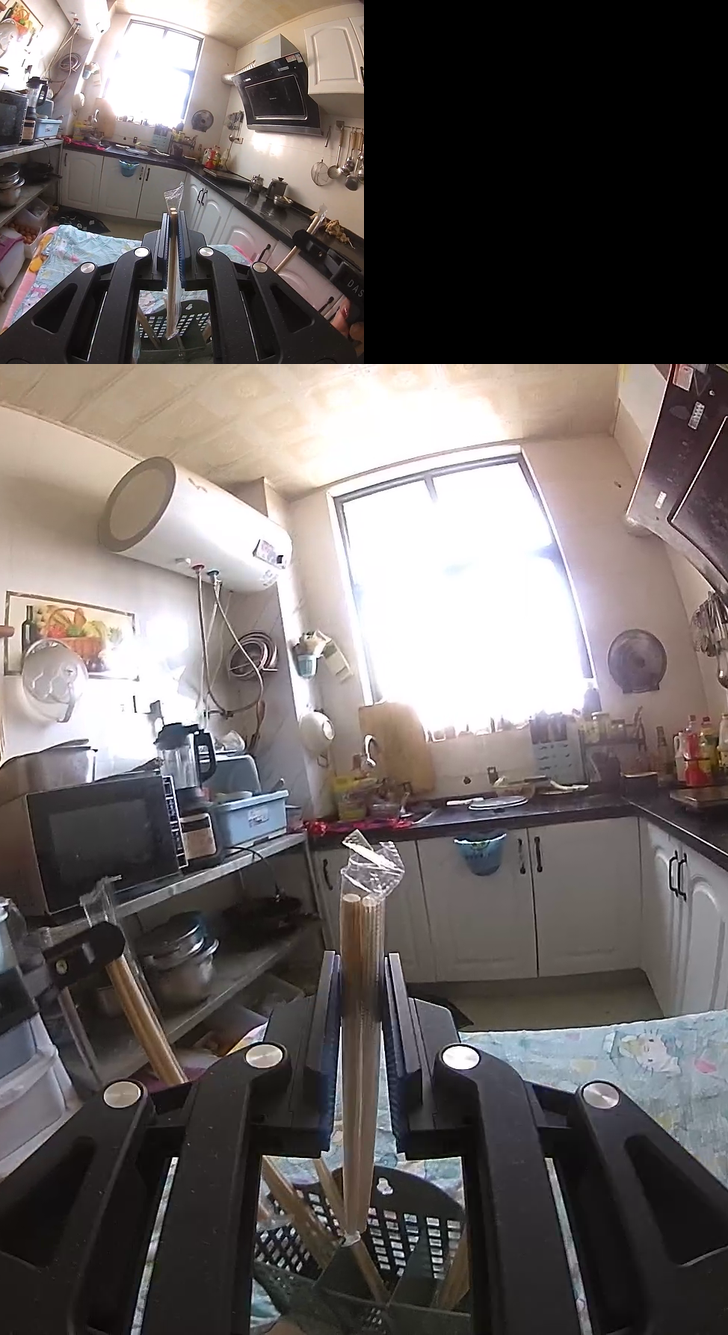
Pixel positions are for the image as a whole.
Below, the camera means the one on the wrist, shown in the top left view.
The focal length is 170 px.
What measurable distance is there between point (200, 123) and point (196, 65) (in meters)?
0.863

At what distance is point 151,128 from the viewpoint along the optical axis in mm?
2049

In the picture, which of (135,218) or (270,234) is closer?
(270,234)

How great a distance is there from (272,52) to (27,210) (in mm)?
2237

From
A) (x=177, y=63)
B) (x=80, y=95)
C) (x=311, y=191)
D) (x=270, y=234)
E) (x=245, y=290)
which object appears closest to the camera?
(x=245, y=290)

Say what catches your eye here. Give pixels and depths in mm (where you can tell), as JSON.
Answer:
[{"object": "dark perforated utensil basket", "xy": [184, 325], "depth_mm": 253}, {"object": "clear plastic sleeve", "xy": [171, 277]}]

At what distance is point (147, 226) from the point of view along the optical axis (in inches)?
68.19

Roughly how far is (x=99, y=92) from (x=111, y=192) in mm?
1247

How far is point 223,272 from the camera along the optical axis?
6.5 centimetres

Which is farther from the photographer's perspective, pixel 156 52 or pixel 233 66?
pixel 233 66

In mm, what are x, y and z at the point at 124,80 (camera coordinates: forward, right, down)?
(1851, -714, -1298)

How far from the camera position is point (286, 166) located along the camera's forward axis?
1.213 metres

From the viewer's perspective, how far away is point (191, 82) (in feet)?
6.912

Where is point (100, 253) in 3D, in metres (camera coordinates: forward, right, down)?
(0.477, -0.257, 0.230)

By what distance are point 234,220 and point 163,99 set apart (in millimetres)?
1800

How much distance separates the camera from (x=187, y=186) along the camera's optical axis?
169.1 centimetres

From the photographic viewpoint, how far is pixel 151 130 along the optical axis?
205.4 cm

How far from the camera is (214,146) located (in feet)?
7.356
